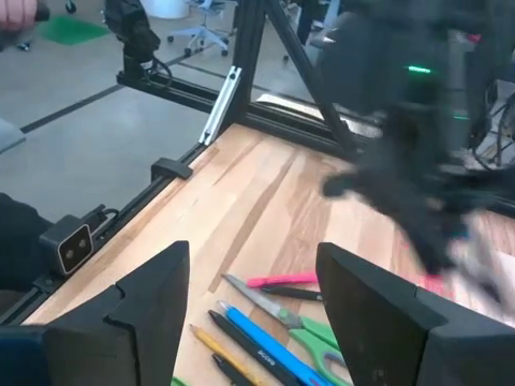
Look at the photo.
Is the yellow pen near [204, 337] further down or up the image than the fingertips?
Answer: The yellow pen near [204, 337] is further down in the image.
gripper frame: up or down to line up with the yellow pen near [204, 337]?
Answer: Move down.
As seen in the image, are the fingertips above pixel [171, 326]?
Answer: Yes.
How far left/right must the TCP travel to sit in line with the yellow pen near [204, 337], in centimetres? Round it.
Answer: Close to 3 cm to the left.
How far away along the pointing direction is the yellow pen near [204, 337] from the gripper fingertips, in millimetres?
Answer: 170 mm forward.
